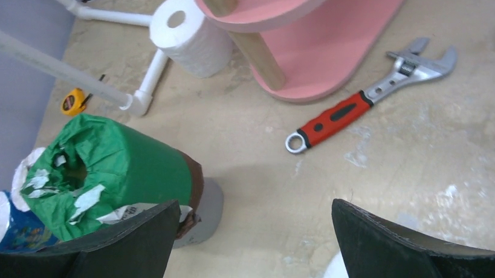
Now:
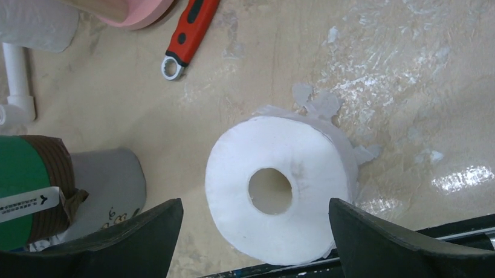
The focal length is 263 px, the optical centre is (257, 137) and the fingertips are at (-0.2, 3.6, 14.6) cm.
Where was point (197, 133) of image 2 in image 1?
[292, 206]
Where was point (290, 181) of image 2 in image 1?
out of view
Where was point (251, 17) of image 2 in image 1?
[383, 141]
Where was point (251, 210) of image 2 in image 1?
out of view
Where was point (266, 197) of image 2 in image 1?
out of view
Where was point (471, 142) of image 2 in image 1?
out of view
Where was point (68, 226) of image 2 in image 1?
[177, 238]
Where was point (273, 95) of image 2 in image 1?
[377, 211]
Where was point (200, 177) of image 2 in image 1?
[277, 243]
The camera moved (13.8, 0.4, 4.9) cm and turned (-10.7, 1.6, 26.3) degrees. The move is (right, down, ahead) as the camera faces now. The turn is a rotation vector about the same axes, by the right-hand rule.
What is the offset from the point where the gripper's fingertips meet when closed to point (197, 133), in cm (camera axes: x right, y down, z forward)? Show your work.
Same point in image 1: (292, 206)
Lens distortion: small
With the camera's turn undone = (292, 206) rotated by (10.7, -1.6, -26.3) degrees = (299, 137)
Disparity in x = 299 − 197 = 102 px
Pixels from centre = 299 − 257 = 42 px
Depth = (focal length × move right − pixels from centre × move ahead) ÷ disparity = (263 × 13.8 − 42 × 4.9) ÷ 102 = (3629.4 − 205.8) ÷ 102 = 3423.6 ÷ 102 = 33.6 cm
Right of the camera = (x − centre x) × depth ÷ focal length = (197 − 257) × 33.6 ÷ 263 = -7.7 cm
Down from the camera = (y − centre y) × depth ÷ focal length = (133 − 137) × 33.6 ÷ 263 = -0.5 cm
Offset = (right, down, depth) − fingertips = (-7.7, -0.5, 33.6) − (-0.2, 3.6, 14.6) = (-7.5, -4.1, 19.0) cm
Is that point where the fingertips would close? no
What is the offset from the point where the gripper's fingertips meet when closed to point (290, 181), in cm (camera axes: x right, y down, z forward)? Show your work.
Same point in image 1: out of view, so can't triangulate
Depth ≈ 18.5 cm
Right of the camera = (x − centre x) × depth ÷ focal length = (290 − 257) × 18.5 ÷ 263 = 2.3 cm
Down from the camera = (y − centre y) × depth ÷ focal length = (181 − 137) × 18.5 ÷ 263 = 3.1 cm
Offset = (right, down, depth) − fingertips = (2.3, 3.1, 18.5) − (-0.2, 3.6, 14.6) = (2.5, -0.5, 3.9) cm
Is that point where the fingertips would close? no
